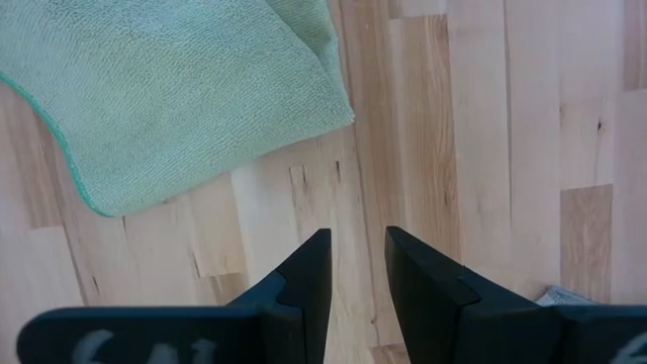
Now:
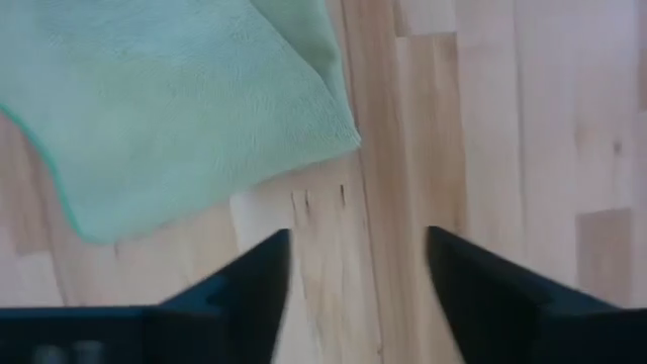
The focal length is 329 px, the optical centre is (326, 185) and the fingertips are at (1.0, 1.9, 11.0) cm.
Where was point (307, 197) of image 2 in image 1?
[304, 172]
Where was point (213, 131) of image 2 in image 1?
[215, 109]
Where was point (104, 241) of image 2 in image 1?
[114, 215]
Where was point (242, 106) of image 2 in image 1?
[241, 84]
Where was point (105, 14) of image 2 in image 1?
out of view
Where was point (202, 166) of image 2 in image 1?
[204, 142]
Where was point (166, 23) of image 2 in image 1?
[169, 4]
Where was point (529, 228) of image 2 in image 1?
[515, 202]
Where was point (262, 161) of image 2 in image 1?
[260, 138]
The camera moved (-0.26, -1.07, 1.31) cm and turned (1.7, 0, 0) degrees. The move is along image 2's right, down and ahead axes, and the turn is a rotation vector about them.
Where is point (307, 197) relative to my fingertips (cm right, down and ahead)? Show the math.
Match in image 1: (304, 172)
Lens distortion: small
With the camera's turn undone = (304, 172) rotated by (-1.7, 0, 0) degrees = (304, 182)
Disparity in y = 182 − 197 = -15 px
Pixels from centre = 182 − 185 = -3 px
Depth = (focal length × move down − pixels from centre × move ahead) / disparity = (329 × (-1.07) − (-3) × 1.31) / (-15) = (-352.03 − (-3.93)) / (-15) = -348.1 / (-15) = 23.2 cm
Right of the camera = (x − centre x) × depth / focal length = (307 − 326) × 23.2 / 329 = -1.3 cm
Down from the camera = (y − centre y) × depth / focal length = (197 − 185) × 23.2 / 329 = 0.8 cm
From the fingertips = (right, down, depth) − fingertips = (-1.3, 0.8, 23.2) − (1.0, 1.9, 11.0) = (-2.3, -1.1, 12.2) cm
Is that point where the fingertips would close? no
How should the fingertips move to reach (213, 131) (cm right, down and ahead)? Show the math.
Match in image 1: (215, 109)
Lens distortion: small
With the camera's turn undone = (215, 109) rotated by (-1.7, 0, 0) degrees = (216, 119)
Disparity in y = 119 − 131 = -12 px
Pixels from centre = 119 − 185 = -66 px
Depth = (focal length × move down − pixels from centre × move ahead) / disparity = (329 × (-1.07) − (-66) × 1.31) / (-12) = (-352.03 − (-86.46)) / (-12) = -265.57 / (-12) = 22.1 cm
Right of the camera = (x − centre x) × depth / focal length = (213 − 326) × 22.1 / 329 = -7.6 cm
Down from the camera = (y − centre y) × depth / focal length = (131 − 185) × 22.1 / 329 = -3.6 cm
From the fingertips = (right, down, depth) − fingertips = (-7.6, -3.6, 22.1) − (1.0, 1.9, 11.0) = (-8.6, -5.5, 11.1) cm
Is that point where the fingertips would close? no
